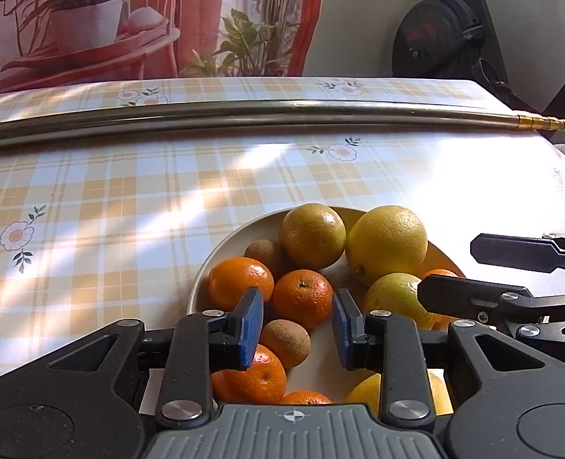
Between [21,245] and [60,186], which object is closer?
[21,245]

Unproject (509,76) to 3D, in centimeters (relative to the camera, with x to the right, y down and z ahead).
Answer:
(83.1, -55.1, 115.4)

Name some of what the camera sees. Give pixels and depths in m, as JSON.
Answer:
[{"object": "cream plate", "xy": [219, 253], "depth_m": 0.246}, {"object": "exercise bike", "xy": [472, 26], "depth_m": 1.001}, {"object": "long metal rod", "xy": [219, 119], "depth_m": 0.378}, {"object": "big yellow citrus", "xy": [385, 242], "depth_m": 0.241}]

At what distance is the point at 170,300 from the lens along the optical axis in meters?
0.245

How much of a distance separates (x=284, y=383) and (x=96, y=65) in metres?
0.642

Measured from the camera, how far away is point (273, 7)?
2.812 feet

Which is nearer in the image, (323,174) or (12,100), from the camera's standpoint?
(323,174)

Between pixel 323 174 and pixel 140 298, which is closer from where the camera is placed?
pixel 140 298

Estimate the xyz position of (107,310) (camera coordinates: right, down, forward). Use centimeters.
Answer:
(-11.5, 5.4, 23.1)

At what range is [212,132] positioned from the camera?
0.385m

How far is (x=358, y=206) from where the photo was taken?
33.8 cm

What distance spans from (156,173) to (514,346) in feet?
1.029

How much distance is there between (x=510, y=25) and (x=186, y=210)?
1.407m

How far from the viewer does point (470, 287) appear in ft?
0.500

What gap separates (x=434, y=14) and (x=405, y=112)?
1.022m

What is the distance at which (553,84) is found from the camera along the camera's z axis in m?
1.004

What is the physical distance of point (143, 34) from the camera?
63.3 centimetres

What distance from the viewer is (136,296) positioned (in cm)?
24.3
